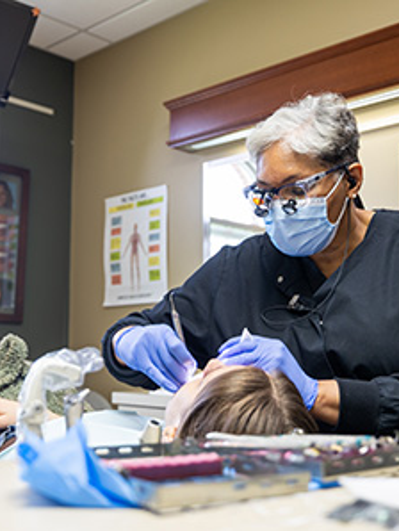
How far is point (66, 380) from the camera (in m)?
0.849
